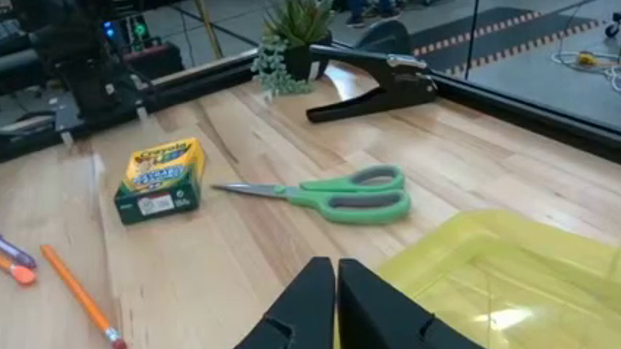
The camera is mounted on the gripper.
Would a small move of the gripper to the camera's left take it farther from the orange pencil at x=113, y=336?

no

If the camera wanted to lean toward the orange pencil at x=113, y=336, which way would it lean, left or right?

left

